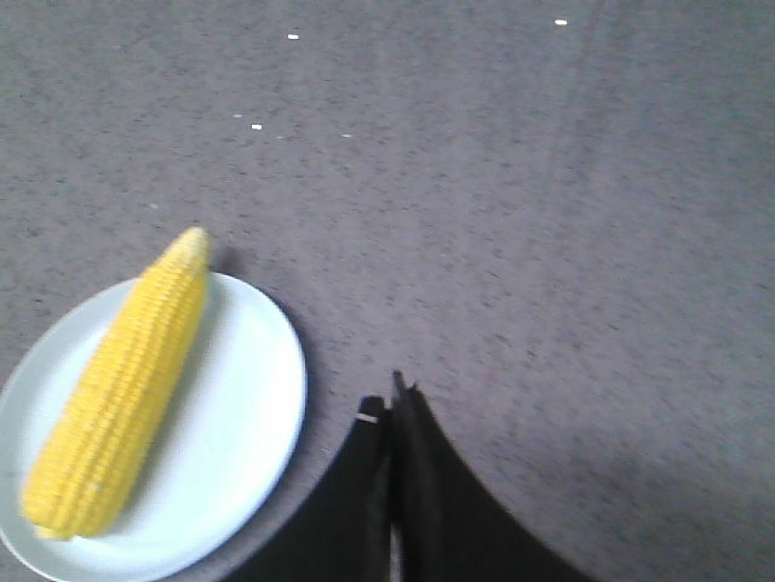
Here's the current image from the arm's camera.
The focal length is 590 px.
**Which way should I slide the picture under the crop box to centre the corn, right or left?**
Right.

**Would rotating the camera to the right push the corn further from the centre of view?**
Yes.

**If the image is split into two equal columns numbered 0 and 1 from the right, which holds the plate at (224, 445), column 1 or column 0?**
Column 1.

